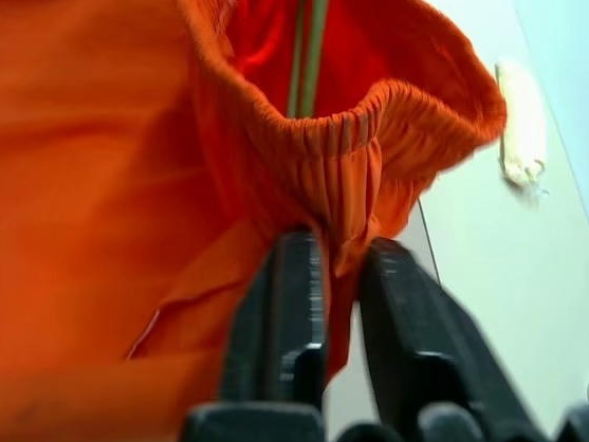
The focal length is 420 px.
the spot at (144,378) distance to camera:
0.14 m
range to the spot at (380,164):
0.09 m
camera depth of the spot at (81,167):
0.18 m
the spot at (390,3) depth value:
0.12 m
